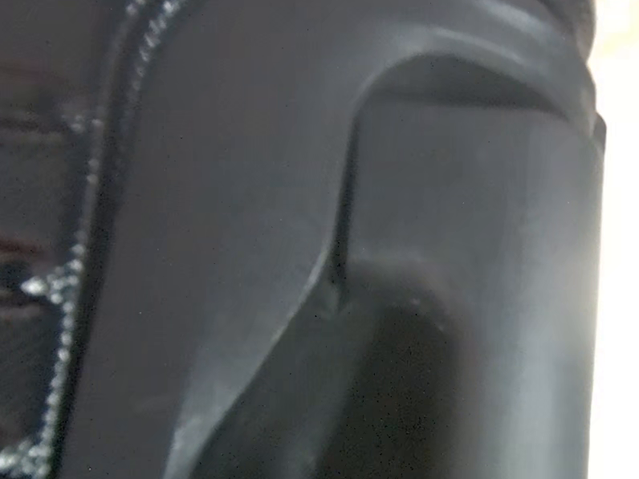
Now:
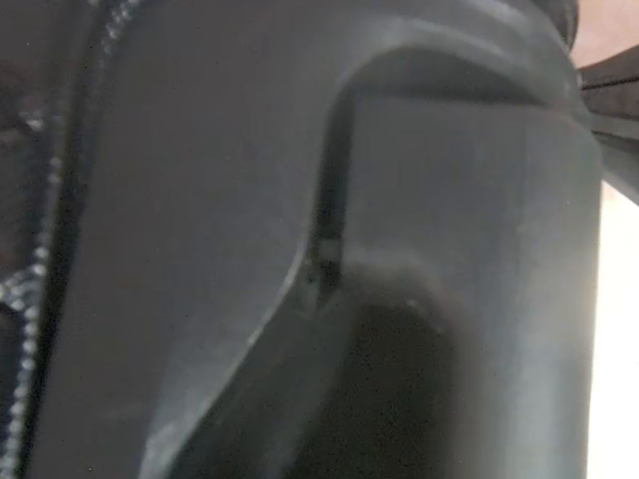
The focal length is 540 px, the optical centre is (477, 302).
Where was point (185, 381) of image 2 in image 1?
moved
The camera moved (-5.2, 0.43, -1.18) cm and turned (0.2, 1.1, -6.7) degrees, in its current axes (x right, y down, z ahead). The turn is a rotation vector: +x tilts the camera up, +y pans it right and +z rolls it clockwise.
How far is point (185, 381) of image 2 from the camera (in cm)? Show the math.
Same point in image 1: it moved, so can't triangulate
Depth ≈ 6.2 cm
